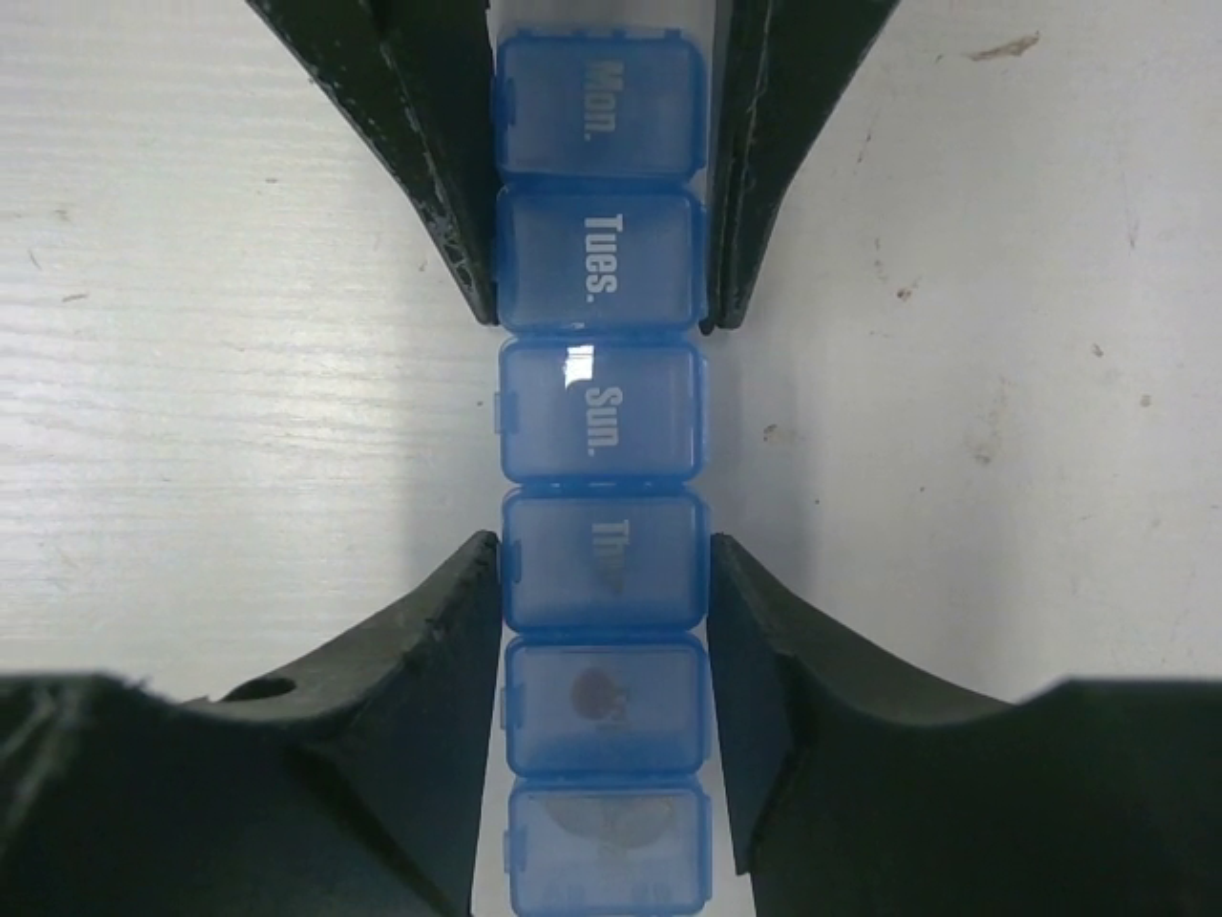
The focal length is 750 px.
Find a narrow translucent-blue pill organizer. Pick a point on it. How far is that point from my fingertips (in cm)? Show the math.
Where the fingertips would meet: pixel (606, 552), depth ≈ 14.9 cm
Narrow translucent-blue pill organizer: pixel (592, 562), depth ≈ 14.3 cm
Forward = object depth − fingertip depth = 14.3 − 14.9 = -0.6 cm
Right of the fingertips ≈ -0.3 cm
Down from the fingertips ≈ 0.1 cm
Distance = √(forward² + right² + down²) = √((-0.6)² + (-0.3)² + 0.1²) = 0.7 cm
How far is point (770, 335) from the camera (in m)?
0.168
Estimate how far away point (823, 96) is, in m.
0.096
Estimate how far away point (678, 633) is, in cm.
14.7
